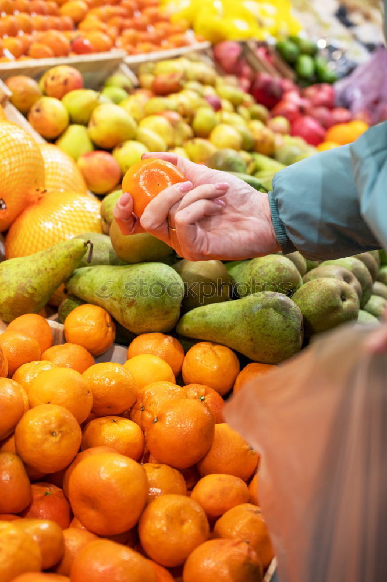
Query: Looking at this picture, how long is the grapefruit in mesh net at 52,222?
A. 4 centimeters B. 13 centimeters C. 24 centimeters D. 7 centimeters
Result: B. 13 centimeters
Query: Could you tell me the width of the green pear at 249,326?
A. 7 centimeters B. 3 centimeters C. 14 centimeters
Result: A. 7 centimeters
Query: For my depth test, please say which of the red apple at 99,171 and the green pear at 249,326 is the farther object.
A. the green pear B. the red apple
Result: B. the red apple
Query: Please estimate the real-world length of the green pear at 249,326, taking its longest visible dimension.
A. 13 centimeters B. 65 centimeters C. 143 centimeters D. 30 centimeters
Result: A. 13 centimeters
Query: How much jaw opening does the red apple at 99,171 require?
A. 4 centimeters B. 7 centimeters C. 16 centimeters D. 10 centimeters
Result: B. 7 centimeters
Query: what is distance of the grapefruit in mesh net at 52,222 to the camera
A. 31 centimeters B. 56 centimeters C. 177 centimeters D. 100 centimeters
Result: D. 100 centimeters
Query: How wide must the gripper open to fit around the orange held in hand at 149,181?
A. 5 centimeters B. 22 centimeters C. 11 centimeters D. 44 centimeters
Result: A. 5 centimeters
